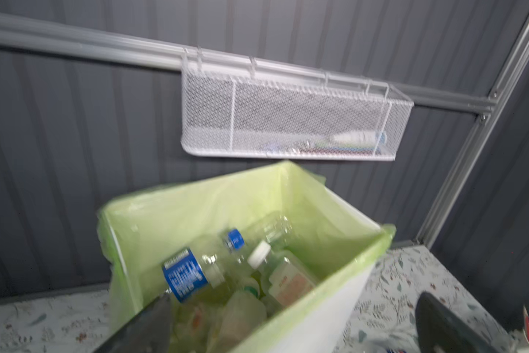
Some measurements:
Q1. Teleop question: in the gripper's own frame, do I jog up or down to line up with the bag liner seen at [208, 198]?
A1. Down

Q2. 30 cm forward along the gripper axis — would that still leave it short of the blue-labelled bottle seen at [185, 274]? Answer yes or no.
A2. No

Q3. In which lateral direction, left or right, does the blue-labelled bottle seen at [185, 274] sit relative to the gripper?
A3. Left

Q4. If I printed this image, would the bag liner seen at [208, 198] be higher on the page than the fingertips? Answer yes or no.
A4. Yes

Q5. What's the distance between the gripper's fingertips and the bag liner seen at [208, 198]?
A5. 300 mm

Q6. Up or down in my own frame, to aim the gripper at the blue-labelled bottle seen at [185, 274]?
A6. Down

